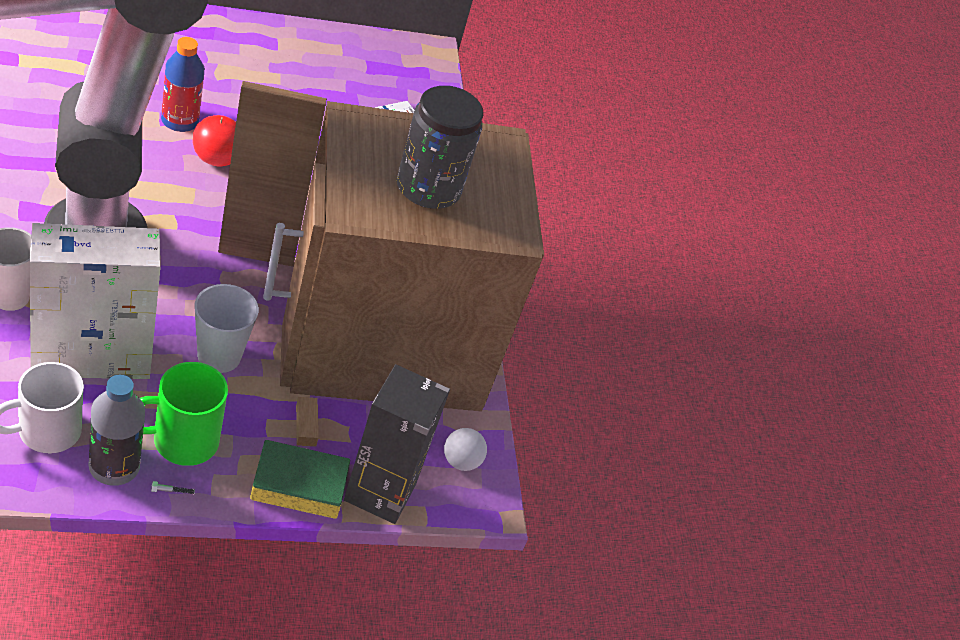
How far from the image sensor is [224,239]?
76.70 inches

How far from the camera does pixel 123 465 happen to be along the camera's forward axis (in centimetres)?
165.1

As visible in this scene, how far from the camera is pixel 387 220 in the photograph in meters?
1.647

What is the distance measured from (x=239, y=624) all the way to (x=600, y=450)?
0.849 metres

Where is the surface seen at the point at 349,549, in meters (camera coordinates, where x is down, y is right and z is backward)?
(0.426, -0.242, -2.526)

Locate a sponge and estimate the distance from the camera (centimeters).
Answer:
(300, 479), 170.7 centimeters

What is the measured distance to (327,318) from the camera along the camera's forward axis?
172.6cm

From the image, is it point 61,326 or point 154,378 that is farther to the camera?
point 154,378

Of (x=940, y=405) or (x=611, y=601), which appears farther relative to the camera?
(x=940, y=405)

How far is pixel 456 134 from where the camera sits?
158.8 cm

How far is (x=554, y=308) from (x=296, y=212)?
1.242 m

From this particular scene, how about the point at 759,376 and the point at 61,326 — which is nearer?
the point at 61,326

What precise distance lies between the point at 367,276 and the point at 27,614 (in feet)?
3.408

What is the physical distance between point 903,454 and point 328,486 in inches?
68.42

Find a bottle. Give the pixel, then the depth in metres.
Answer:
(116,433), 1.599 metres

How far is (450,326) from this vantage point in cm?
175.3

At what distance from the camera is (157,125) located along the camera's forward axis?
211.6 cm

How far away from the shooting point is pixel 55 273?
1.616 meters

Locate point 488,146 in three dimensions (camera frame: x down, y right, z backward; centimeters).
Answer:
(-22.8, 1.1, -178.3)
